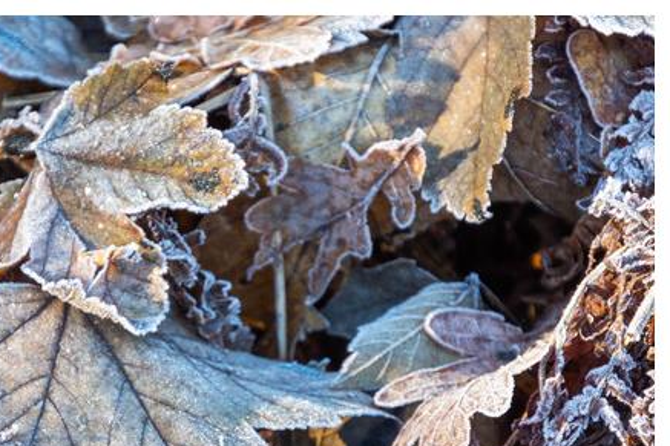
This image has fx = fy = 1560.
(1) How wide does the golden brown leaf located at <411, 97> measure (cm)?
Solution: 7.0
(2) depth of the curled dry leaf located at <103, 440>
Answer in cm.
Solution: 39.5
